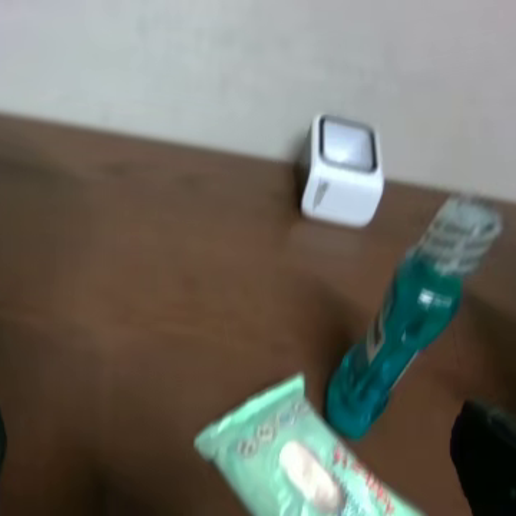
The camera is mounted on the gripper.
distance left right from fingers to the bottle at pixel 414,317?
It's 10.9 centimeters right.

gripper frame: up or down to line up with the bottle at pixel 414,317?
It's down.

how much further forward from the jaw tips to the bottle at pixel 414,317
15.4 centimeters more.

